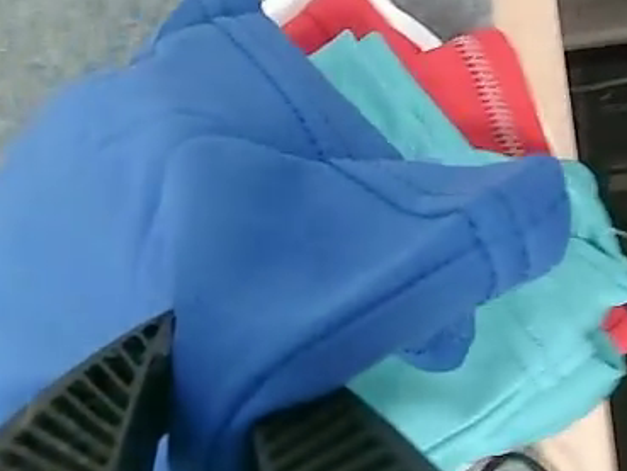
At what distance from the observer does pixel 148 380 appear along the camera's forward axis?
113 millimetres

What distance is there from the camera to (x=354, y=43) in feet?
0.814

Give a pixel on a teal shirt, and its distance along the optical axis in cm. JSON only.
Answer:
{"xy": [507, 346], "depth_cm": 21.8}

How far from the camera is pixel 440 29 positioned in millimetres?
283

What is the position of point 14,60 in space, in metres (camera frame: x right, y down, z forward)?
(-0.124, -0.073, 0.308)

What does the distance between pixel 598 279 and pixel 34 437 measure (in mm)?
174

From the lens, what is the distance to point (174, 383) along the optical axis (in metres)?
0.124

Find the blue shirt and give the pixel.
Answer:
(218, 245)

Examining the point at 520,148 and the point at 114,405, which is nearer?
the point at 114,405

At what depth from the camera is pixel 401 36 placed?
269 mm

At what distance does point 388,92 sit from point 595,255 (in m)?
0.077

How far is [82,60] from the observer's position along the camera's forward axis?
304 millimetres

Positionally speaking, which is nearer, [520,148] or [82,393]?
[82,393]

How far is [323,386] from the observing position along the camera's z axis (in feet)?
0.366

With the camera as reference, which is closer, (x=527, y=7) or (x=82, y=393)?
(x=82, y=393)

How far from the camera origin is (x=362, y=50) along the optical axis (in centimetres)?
24.7

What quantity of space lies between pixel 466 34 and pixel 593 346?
11.8cm

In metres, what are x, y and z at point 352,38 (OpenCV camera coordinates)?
(0.013, -0.064, 0.249)

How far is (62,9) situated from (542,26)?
0.610 ft
